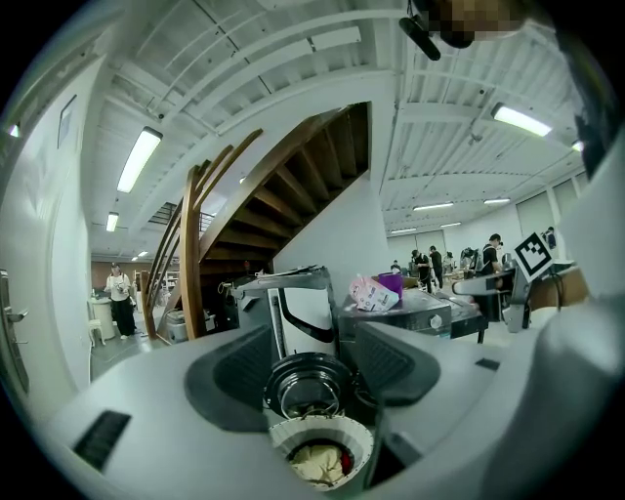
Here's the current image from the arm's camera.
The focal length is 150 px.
- Is the point near (310, 383) further away from the camera than the spot at pixel (302, 284)? Return JSON.
- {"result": false}
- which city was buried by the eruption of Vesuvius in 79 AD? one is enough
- Pompeii
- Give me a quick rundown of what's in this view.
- Fisheye view of a large white indoor workspace, with gripper jaws in the foreground and a round bin with pale, cloth-like stuff inside just below them. A brown staircase rises behind, and tables with assorted items are on the right. Several people are standing in the background under bright ceiling lights.
- How far are the spot at pixel (344, 347) and the point near (310, 383) from each other (millimeters)? Return JSON.
- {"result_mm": 251}
- The spot at pixel (265, 133) vs the spot at pixel (344, 347): is the first one farther from the camera? Return JSON.
- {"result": true}
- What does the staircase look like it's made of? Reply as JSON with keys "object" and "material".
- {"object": "staircase", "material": "wood"}
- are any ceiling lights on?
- Yes, several are.
- In three-dimensional space, how far apart are the spot at pixel (274, 284) and the spot at pixel (302, 284) (millimeters)? Return JSON.
- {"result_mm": 182}
